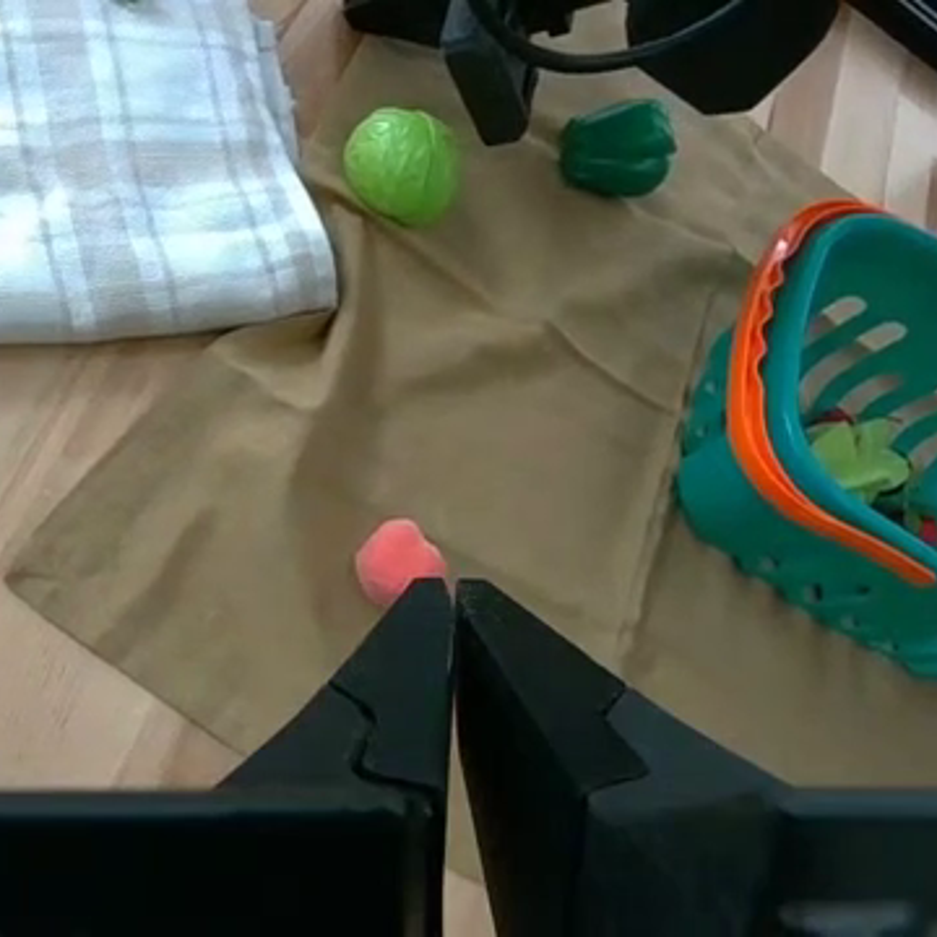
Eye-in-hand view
> Supposing the image were spun a quarter turn four times, would the green pepper seen at column 618, row 139 lie to the left or right of the green ball?
(A) right
(B) left
A
> For the green ball to have a smaller x coordinate than the green pepper seen at column 618, row 139, which way must the x-axis increase across the image: right or left?
(A) right
(B) left
A
